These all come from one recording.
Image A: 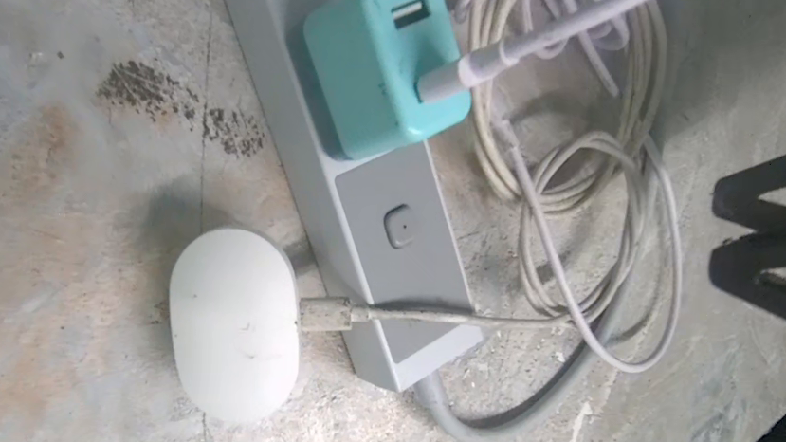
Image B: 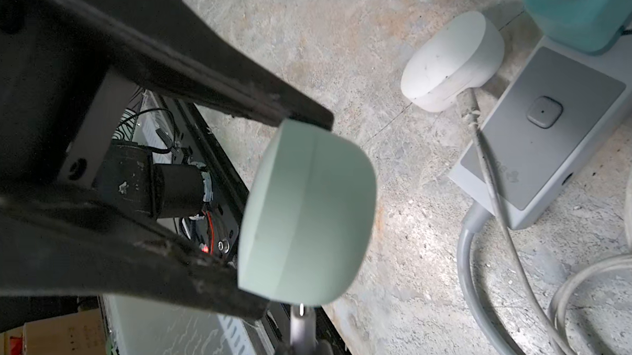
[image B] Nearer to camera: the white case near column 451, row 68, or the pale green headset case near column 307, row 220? Looks like the pale green headset case.
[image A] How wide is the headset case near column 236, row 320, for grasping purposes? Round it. It's about 4 centimeters across.
